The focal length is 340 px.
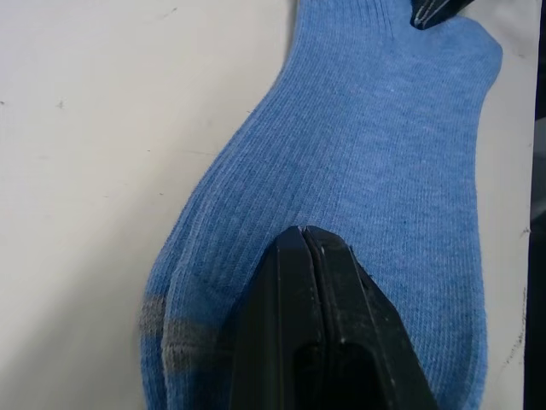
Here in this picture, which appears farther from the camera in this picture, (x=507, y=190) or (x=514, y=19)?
(x=514, y=19)

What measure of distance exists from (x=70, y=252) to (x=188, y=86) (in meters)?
0.07

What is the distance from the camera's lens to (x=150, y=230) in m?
0.10

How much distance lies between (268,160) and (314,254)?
1.53 inches

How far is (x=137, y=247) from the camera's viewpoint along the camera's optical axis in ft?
0.30

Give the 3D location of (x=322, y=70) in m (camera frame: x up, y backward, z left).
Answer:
(0.050, -0.124, -0.019)

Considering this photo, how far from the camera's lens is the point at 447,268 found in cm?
9.8

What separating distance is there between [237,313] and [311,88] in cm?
8.1

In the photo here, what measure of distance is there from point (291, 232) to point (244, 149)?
31 millimetres

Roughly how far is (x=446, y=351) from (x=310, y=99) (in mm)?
87

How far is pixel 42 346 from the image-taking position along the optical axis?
7.9 centimetres

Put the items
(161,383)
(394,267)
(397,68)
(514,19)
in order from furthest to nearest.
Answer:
(514,19) → (397,68) → (394,267) → (161,383)

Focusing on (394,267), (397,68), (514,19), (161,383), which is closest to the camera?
(161,383)

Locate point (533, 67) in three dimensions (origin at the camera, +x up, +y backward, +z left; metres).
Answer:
(0.072, -0.173, -0.137)

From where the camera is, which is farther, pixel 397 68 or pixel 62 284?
pixel 397 68

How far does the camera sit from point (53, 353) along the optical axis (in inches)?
3.10

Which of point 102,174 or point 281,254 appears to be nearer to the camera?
point 281,254

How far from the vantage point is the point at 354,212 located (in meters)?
0.10

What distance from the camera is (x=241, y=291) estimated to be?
3.26 inches

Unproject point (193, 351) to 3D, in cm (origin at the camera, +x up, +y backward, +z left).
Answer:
(-3.1, -7.1, 1.7)

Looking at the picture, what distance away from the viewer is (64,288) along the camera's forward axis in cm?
8.6

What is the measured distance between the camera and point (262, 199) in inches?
3.75

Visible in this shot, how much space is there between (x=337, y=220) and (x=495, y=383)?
0.196ft
